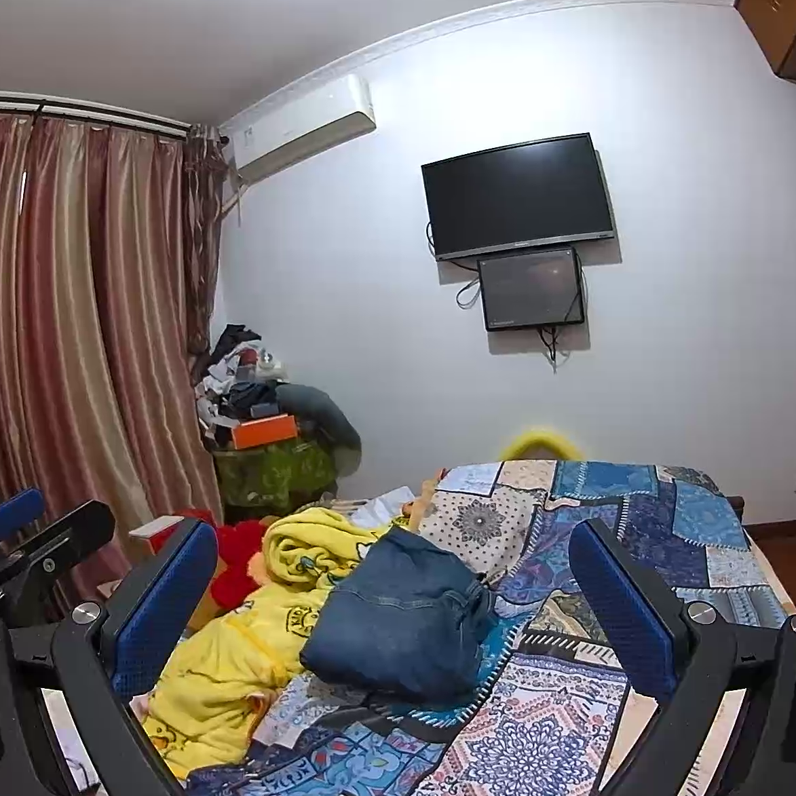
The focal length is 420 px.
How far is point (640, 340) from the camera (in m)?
1.390
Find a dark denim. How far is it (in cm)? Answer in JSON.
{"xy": [404, 627], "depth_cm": 50.8}
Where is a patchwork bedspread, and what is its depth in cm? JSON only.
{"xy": [355, 761], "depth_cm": 36.5}
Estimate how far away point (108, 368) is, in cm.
160.1
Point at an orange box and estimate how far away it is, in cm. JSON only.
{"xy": [265, 431], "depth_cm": 167.9}
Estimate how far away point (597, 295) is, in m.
1.431
